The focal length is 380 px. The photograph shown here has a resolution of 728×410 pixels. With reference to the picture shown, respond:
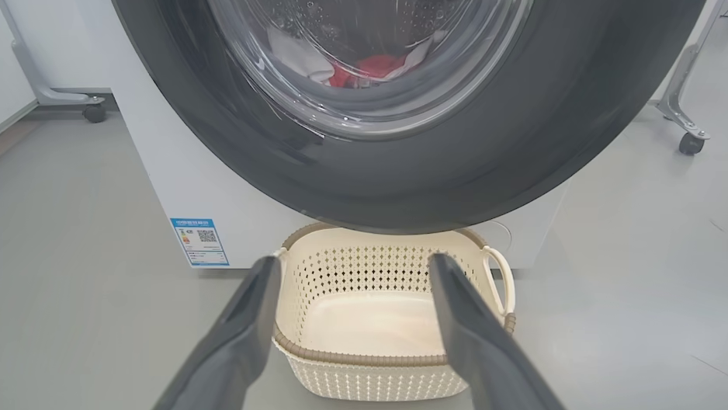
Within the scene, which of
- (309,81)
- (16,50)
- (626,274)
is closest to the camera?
(309,81)

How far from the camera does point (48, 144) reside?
3.150 feet

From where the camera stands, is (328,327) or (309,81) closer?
(309,81)

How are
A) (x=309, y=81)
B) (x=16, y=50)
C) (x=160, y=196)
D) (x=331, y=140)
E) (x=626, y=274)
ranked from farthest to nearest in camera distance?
(x=16, y=50) → (x=626, y=274) → (x=160, y=196) → (x=309, y=81) → (x=331, y=140)

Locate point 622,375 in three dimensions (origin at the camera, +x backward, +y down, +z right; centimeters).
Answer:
(-51.5, 23.6, 35.7)

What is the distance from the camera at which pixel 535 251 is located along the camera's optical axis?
1.965 ft

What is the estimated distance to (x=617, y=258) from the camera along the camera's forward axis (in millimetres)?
695

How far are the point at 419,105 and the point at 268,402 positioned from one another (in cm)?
41.3

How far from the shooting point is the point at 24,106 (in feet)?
3.142

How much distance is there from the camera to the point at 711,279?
0.663m

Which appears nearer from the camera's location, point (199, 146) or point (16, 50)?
point (199, 146)

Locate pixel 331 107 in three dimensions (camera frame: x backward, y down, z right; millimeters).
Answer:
(-432, -109, -36)

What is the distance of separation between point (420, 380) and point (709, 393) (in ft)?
1.394

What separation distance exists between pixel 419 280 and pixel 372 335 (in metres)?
0.113

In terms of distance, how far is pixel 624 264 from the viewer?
0.686m

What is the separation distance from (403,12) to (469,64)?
0.322 feet

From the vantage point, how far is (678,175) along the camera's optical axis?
923 millimetres

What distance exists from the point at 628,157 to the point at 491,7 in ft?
2.647

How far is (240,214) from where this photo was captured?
1.763ft

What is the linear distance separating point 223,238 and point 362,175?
0.294 metres

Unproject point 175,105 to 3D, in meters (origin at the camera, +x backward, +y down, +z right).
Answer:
(-0.404, -0.107, -0.203)

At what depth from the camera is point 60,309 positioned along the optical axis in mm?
567

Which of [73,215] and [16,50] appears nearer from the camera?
[73,215]
